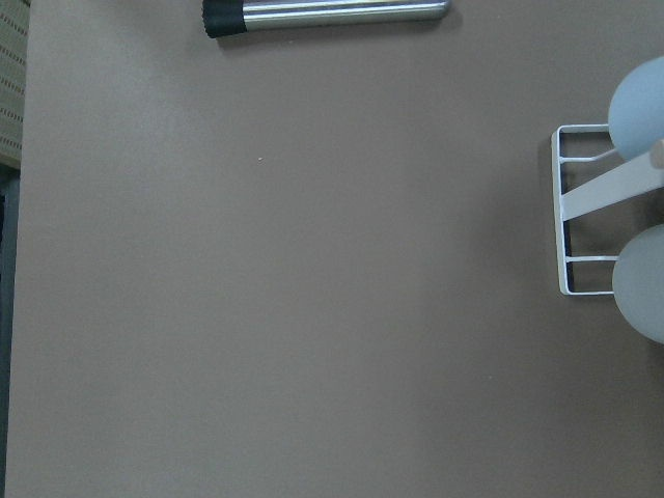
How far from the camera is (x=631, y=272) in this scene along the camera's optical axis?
0.948 feet

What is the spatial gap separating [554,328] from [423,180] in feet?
0.51

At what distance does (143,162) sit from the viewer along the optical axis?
1.398ft

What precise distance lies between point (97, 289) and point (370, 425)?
0.26m

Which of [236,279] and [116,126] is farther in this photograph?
[116,126]

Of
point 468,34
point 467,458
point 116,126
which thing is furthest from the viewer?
point 116,126

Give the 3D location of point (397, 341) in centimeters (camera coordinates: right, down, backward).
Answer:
(5.2, 7.2, -38.7)

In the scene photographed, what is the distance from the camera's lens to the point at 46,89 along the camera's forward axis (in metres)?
0.44

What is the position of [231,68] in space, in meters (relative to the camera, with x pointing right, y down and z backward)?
(-0.089, -0.161, -0.426)

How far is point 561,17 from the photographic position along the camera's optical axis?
0.40 m

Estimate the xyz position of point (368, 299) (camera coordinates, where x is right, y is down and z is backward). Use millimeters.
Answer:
(30, 39, -393)

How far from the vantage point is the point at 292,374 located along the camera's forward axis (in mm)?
394

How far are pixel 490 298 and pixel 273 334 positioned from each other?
17.7cm

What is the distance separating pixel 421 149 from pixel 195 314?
0.23 meters

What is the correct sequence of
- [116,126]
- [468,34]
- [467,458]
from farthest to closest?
[116,126]
[468,34]
[467,458]

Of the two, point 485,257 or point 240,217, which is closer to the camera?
point 485,257

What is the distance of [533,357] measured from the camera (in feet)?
1.23

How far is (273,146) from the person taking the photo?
1.361 feet

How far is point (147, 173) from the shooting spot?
0.42 metres

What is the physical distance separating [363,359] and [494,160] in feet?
0.64

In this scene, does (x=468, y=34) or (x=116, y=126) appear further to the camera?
(x=116, y=126)

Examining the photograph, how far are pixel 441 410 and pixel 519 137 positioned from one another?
22.8cm

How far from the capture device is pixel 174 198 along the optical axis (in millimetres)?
420
